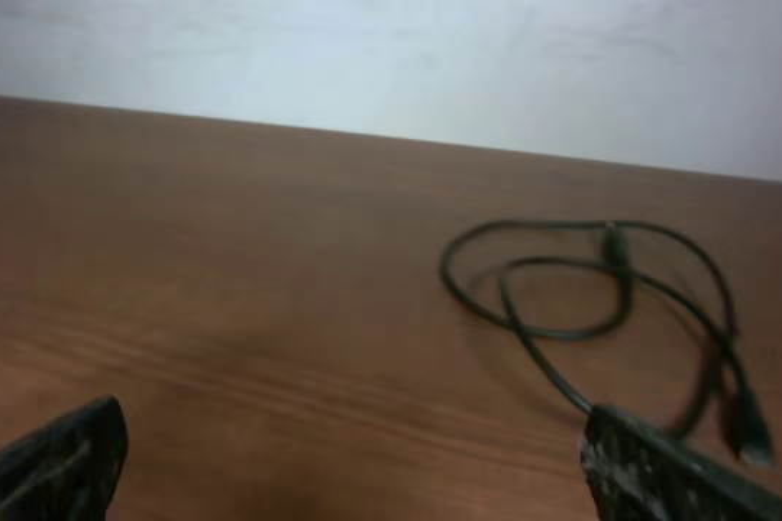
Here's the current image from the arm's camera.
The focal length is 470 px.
Tip to tip, the small black plug near x=749, y=436 measures about 3.9 cm.
The small black plug near x=749, y=436 has a depth from the camera of 25.2 cm.
